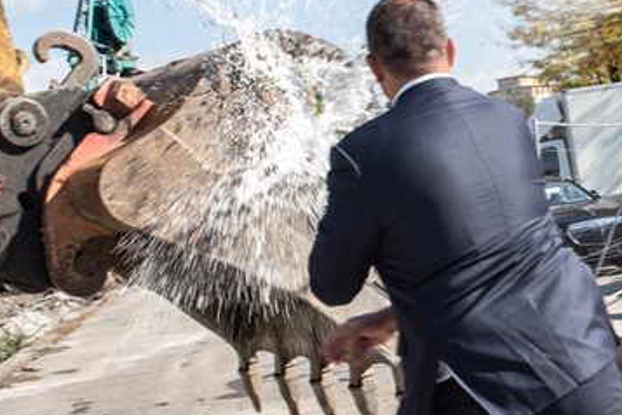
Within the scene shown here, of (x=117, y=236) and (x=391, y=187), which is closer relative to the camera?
(x=391, y=187)

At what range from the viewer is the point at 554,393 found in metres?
2.30

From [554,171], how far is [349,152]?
1707 centimetres

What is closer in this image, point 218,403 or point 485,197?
point 485,197

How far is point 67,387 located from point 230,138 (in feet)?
22.5

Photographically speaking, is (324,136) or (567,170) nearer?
(324,136)

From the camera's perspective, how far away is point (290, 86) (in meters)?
4.44

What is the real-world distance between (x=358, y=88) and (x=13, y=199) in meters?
1.57

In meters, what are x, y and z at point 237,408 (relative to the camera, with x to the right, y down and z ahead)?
(-0.56, 1.54, 7.68)

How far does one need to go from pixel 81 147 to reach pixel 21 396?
665 centimetres

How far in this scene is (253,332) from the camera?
16.1 feet

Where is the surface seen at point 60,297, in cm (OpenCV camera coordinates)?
(-608, 220, 2494)

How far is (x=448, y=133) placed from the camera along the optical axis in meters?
2.42

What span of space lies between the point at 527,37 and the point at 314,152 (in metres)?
1.79

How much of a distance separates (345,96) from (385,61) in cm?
206

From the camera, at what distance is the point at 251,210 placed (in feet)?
14.0

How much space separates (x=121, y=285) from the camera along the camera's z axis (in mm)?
5009

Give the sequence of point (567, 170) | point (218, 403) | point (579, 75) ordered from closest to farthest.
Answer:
point (218, 403), point (567, 170), point (579, 75)

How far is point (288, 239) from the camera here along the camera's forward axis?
14.0 ft

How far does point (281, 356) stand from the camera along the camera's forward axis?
188 inches

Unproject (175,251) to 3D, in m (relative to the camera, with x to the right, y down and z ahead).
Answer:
(-0.55, 0.18, 4.16)

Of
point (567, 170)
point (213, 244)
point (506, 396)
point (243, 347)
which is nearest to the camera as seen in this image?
point (506, 396)

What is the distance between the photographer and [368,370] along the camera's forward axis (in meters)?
4.43
